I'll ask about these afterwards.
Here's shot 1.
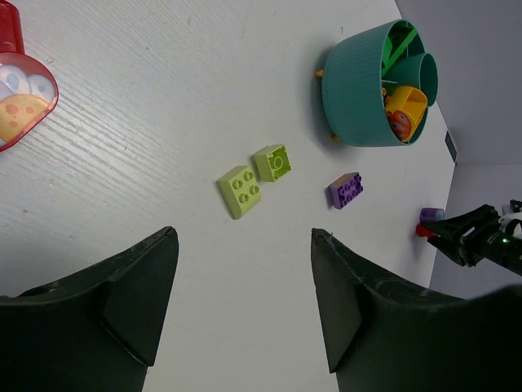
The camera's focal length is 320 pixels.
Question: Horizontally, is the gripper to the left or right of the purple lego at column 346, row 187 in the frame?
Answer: left

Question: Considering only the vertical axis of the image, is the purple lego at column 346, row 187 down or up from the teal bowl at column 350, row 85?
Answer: down

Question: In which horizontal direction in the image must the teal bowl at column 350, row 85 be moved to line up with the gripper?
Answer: left

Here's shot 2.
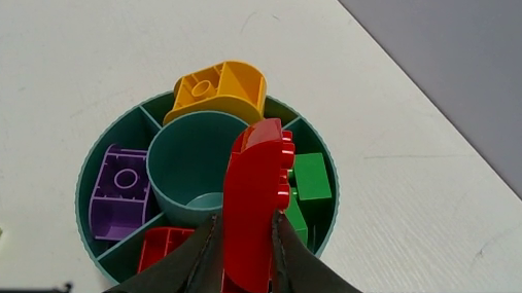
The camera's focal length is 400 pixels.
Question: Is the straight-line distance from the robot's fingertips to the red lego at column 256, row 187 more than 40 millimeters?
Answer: no

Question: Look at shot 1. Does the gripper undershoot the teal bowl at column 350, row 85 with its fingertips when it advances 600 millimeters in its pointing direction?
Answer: no

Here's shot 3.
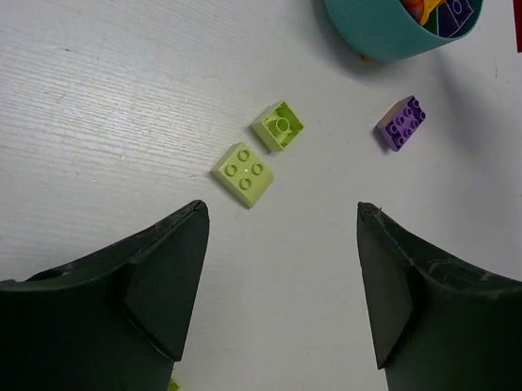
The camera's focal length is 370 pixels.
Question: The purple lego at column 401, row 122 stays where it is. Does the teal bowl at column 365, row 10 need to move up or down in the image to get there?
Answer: down

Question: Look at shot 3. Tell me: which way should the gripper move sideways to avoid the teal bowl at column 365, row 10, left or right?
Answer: left

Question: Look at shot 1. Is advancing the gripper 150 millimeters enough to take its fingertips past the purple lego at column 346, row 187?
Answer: no

